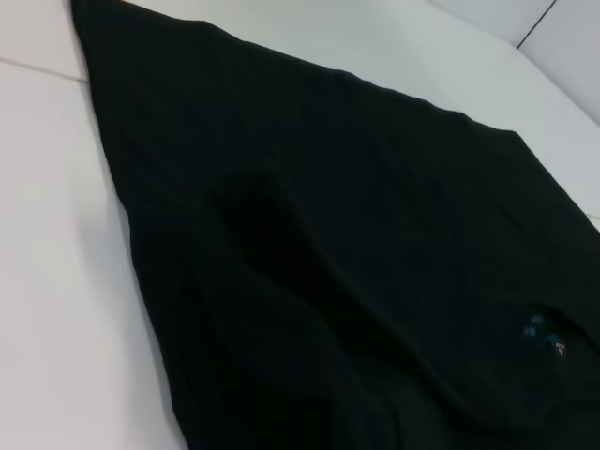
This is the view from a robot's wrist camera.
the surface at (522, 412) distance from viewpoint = 12 inches
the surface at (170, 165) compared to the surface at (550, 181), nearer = the surface at (170, 165)
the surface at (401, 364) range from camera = 11 inches
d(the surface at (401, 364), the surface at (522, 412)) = 3 inches
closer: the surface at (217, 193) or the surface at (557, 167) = the surface at (217, 193)
